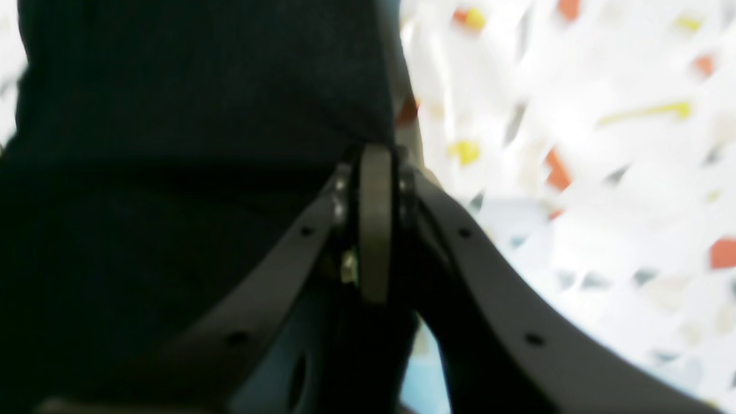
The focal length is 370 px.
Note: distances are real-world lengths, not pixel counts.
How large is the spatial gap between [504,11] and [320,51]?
67 millimetres

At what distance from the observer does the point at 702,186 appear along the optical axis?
0.122 metres

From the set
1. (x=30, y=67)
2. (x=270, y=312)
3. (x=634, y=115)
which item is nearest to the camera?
(x=270, y=312)

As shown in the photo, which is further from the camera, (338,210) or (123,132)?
(123,132)

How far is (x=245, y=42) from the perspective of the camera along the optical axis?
0.143 m

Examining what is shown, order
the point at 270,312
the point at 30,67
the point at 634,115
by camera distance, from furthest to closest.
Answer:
1. the point at 30,67
2. the point at 634,115
3. the point at 270,312

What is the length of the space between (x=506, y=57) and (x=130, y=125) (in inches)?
5.98

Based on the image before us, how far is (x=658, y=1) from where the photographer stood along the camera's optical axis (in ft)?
0.386

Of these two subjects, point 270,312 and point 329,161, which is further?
point 329,161

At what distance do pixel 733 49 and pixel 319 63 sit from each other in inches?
5.49

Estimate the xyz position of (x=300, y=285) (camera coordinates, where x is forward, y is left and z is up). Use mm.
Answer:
(70, 12, -15)

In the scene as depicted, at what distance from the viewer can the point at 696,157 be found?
121mm

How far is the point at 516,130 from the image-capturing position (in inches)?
5.25

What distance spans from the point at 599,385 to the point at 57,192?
20.8 centimetres

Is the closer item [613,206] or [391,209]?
[391,209]

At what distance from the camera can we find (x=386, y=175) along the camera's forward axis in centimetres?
10.0

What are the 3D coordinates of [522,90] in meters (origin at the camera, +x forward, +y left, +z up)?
(0.131, -0.056, 0.042)

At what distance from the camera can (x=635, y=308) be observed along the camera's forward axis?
0.132 meters

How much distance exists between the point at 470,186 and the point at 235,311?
0.101 m

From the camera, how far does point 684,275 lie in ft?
0.415

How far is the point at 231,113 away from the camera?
0.149 meters

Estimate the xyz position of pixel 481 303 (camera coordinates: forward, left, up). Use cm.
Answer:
(6.3, -2.0, -1.7)

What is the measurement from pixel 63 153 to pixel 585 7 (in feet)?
0.704
